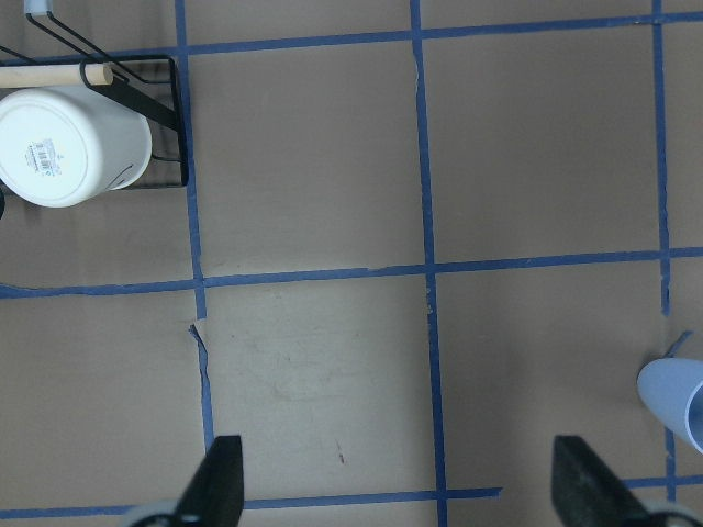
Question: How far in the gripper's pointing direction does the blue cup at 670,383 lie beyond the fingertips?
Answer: ~11.4 inches.

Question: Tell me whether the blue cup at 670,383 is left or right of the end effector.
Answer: Right.

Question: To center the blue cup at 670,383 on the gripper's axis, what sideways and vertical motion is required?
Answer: Right 10.8 inches; down 3.2 inches.

